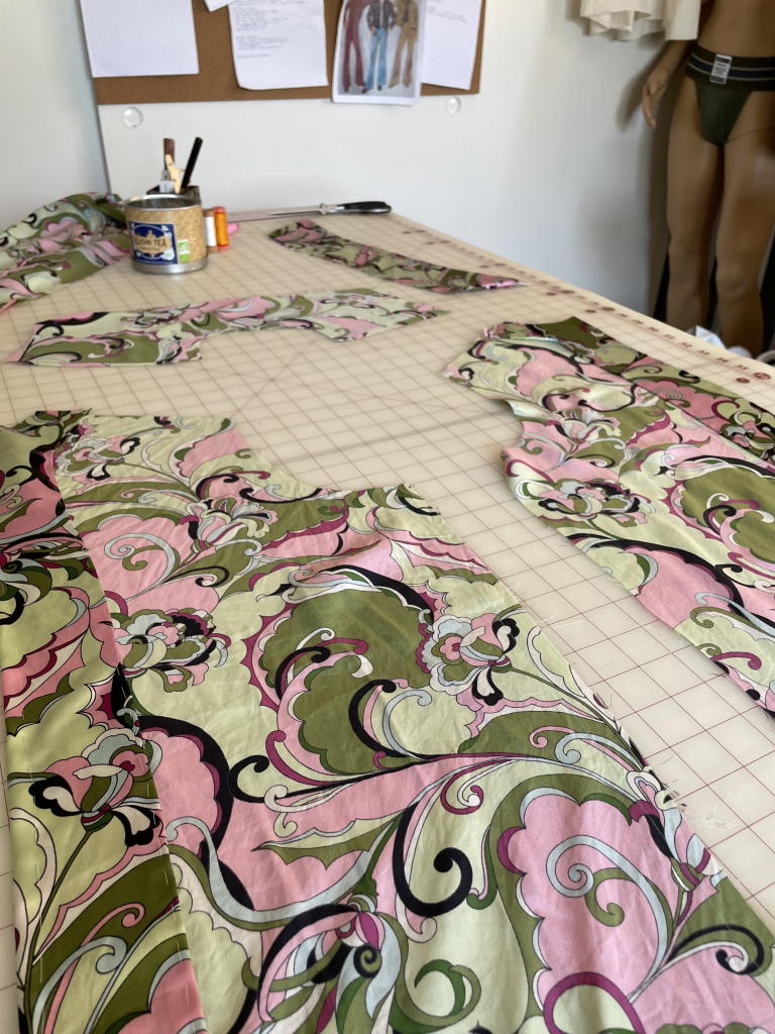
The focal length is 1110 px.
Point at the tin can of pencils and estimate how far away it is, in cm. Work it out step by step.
Position in the image: (167, 232)
Endpoints: (140, 197), (194, 270)
Size in the image = √((194 − 140)² + (270 − 197)²) = 91 px
Real size ≈ 9.4 cm
Depth = focal length × real size ÷ size in the image = 1110 × 9.4 ÷ 91 = 114.7 cm
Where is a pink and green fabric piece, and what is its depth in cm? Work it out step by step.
Position in the image: (209, 321)
Endpoints: (10, 355), (441, 309)
Size in the image = √((441 − 10)² + (355 − 309)²) = 433 px
Real size ≈ 40.7 cm
Depth = focal length × real size ÷ size in the image = 1110 × 40.7 ÷ 433 = 104.3 cm
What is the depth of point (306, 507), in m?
0.805
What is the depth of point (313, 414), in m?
0.909
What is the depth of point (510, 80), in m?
1.595
